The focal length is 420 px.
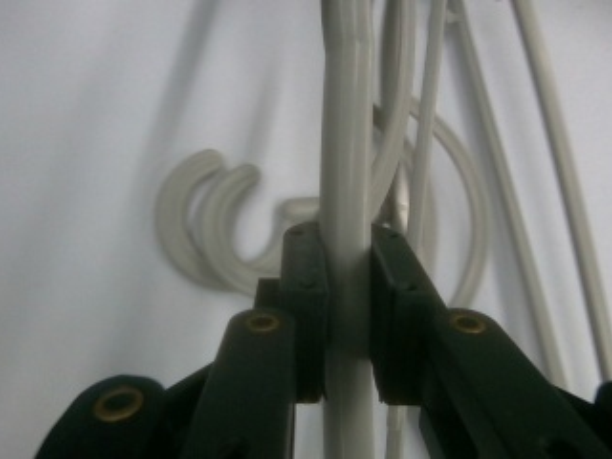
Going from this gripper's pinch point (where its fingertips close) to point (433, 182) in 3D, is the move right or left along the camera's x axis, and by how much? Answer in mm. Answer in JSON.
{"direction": "right", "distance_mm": 62}

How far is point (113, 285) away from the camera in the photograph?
0.161m

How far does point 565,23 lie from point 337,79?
0.292 metres

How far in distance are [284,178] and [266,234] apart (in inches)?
1.12

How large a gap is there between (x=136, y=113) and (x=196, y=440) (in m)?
0.160

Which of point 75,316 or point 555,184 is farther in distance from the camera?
point 555,184

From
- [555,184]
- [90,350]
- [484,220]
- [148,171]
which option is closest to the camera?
[90,350]

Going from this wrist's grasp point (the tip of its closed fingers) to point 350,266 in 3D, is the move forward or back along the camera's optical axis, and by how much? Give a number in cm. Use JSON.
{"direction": "back", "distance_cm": 1.8}

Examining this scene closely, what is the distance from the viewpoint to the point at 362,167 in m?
0.095

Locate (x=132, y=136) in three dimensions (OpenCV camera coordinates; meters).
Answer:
(-0.073, -0.039, 0.175)

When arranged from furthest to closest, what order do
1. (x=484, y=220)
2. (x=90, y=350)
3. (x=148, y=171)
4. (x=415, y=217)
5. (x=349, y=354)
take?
(x=484, y=220), (x=415, y=217), (x=148, y=171), (x=90, y=350), (x=349, y=354)

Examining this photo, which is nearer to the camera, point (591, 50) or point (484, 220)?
point (484, 220)

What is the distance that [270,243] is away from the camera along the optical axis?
0.614ft

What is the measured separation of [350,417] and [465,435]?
35 millimetres

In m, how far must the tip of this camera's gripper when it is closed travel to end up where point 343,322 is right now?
0.023

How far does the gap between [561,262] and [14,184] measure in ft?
0.937

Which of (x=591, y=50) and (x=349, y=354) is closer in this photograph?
(x=349, y=354)

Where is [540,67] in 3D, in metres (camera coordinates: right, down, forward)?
(0.157, -0.108, 0.278)

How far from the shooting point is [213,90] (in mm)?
192

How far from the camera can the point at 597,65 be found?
302mm

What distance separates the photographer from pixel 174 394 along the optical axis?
0.204ft

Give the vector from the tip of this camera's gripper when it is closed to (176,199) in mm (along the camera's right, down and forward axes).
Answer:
(-62, -21, 62)

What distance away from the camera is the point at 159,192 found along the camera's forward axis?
0.173m

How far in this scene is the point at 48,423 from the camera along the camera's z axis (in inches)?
5.71

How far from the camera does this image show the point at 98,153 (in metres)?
0.169

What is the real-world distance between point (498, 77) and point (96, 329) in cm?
26.4

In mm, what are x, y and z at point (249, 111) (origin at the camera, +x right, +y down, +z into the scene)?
(-27, -56, 197)
